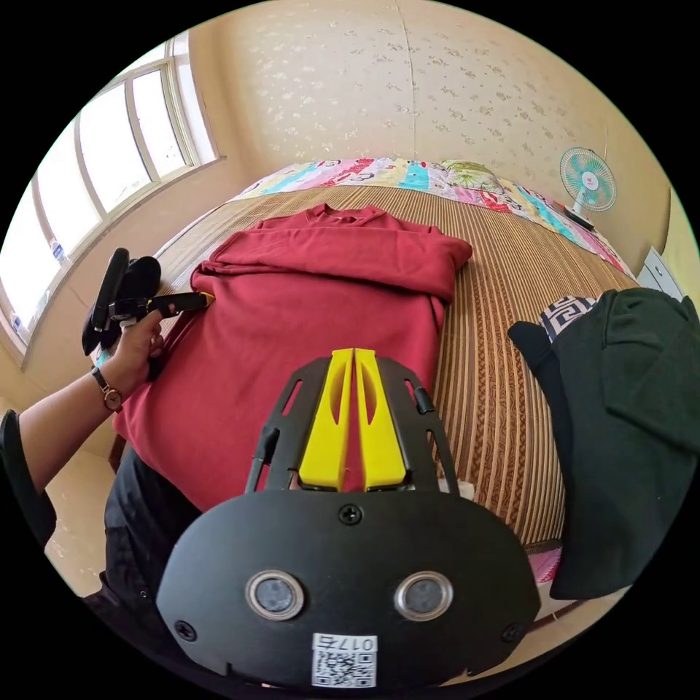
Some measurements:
depth separation point (467,413) to point (431,324) ... 0.04 m
3D distance between point (456,187) and point (467,413) ... 1.10 m
sensor-to-point (266,227) distance ... 0.47 m
